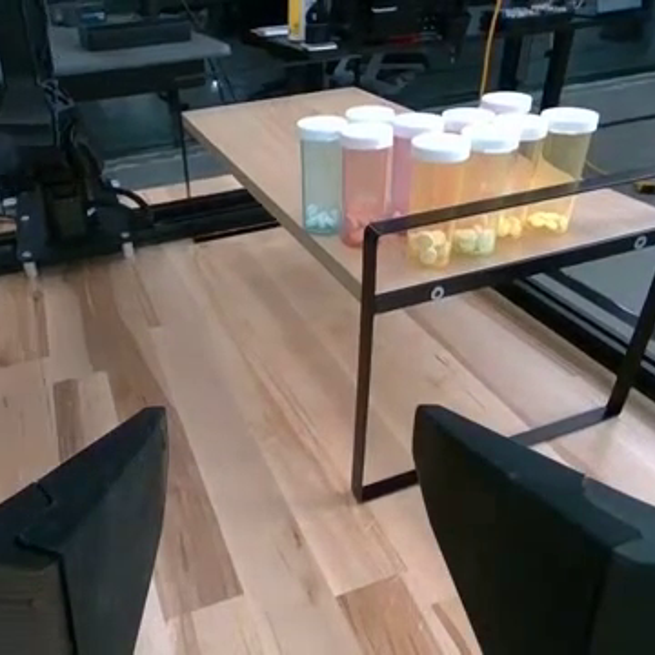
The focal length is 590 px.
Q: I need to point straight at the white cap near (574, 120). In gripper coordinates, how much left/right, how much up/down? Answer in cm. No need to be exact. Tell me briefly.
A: Move the gripper 15 cm right and 5 cm up.
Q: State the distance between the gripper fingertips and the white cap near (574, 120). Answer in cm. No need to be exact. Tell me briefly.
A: About 26 cm.
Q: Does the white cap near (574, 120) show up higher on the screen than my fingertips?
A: Yes.
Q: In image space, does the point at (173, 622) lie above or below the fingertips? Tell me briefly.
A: In the camera image, the point at (173, 622) is below the fingertips.
